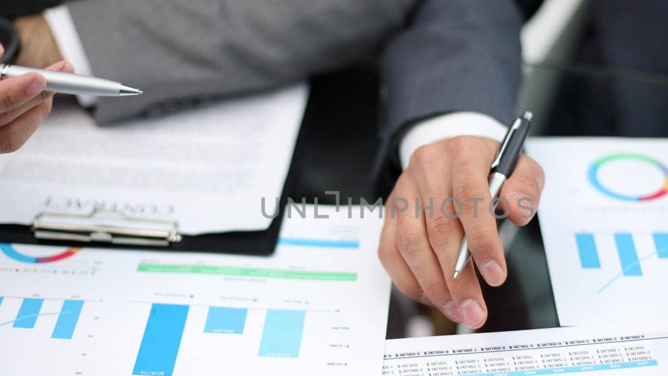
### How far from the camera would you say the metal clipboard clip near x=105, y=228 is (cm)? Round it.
59 centimetres

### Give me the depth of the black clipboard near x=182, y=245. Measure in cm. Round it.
59 centimetres

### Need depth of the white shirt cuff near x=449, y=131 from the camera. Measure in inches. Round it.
25 inches

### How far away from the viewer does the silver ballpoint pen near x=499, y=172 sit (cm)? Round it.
56 centimetres

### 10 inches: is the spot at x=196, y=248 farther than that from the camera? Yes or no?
yes

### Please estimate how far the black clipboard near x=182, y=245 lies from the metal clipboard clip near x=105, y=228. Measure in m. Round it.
0.05 metres

